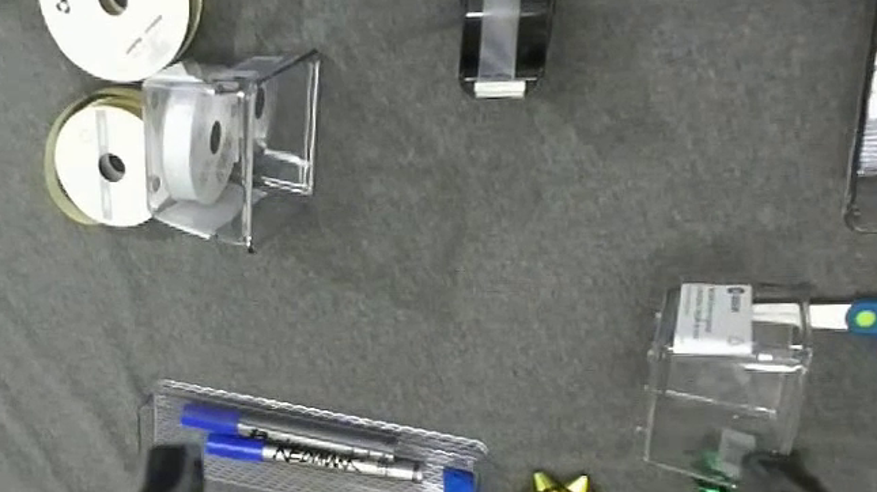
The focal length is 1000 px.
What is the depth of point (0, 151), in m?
0.717
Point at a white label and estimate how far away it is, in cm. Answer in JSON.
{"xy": [710, 335], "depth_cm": 55.3}
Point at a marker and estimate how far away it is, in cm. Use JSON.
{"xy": [227, 446], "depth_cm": 75.6}
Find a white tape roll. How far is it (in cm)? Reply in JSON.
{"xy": [101, 144], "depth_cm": 67.5}
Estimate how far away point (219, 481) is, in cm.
78.5
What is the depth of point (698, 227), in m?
0.604
